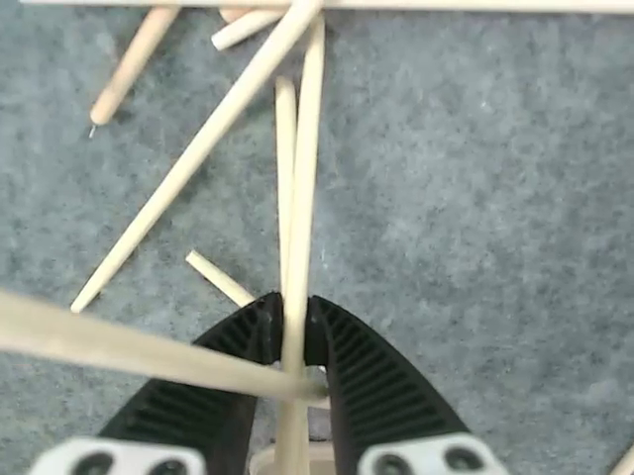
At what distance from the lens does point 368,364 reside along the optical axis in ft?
0.337

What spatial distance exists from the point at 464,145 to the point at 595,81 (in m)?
0.037

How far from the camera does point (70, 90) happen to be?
13.1 centimetres

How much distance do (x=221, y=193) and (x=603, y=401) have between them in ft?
0.532

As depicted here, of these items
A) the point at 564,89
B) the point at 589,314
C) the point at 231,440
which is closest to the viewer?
the point at 231,440

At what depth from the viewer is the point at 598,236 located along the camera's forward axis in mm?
140

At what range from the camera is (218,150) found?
0.136 m

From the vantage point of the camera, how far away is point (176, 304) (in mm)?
164

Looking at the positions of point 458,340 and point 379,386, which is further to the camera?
point 458,340

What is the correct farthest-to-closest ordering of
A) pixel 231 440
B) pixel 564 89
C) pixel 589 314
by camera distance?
pixel 589 314
pixel 564 89
pixel 231 440

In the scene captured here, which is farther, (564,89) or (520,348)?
(520,348)

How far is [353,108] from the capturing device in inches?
5.03

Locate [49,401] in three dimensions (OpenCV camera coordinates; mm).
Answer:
(-119, 70, 193)

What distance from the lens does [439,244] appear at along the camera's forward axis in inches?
5.73

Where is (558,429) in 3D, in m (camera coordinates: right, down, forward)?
(0.093, 0.077, 0.180)

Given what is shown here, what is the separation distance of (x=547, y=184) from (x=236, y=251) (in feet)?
0.330

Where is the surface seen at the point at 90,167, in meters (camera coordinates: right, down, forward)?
(-0.074, -0.022, 0.142)

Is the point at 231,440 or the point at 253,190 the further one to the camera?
the point at 253,190

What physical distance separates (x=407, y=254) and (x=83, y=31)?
11.6 centimetres

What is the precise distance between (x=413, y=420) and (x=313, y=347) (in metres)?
0.042

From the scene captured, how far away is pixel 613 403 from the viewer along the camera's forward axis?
0.172m

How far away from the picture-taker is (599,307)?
15.2cm

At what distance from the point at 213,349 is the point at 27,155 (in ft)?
0.304
